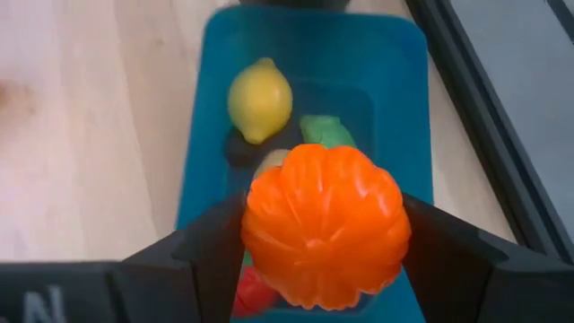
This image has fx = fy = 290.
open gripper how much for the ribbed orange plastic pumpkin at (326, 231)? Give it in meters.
0.05 meters
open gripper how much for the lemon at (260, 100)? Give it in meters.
0.04 meters
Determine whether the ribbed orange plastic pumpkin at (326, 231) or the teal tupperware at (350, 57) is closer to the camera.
the ribbed orange plastic pumpkin
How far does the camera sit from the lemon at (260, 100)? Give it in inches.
7 inches
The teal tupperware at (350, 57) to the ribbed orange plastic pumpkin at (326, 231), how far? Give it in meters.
0.17 meters
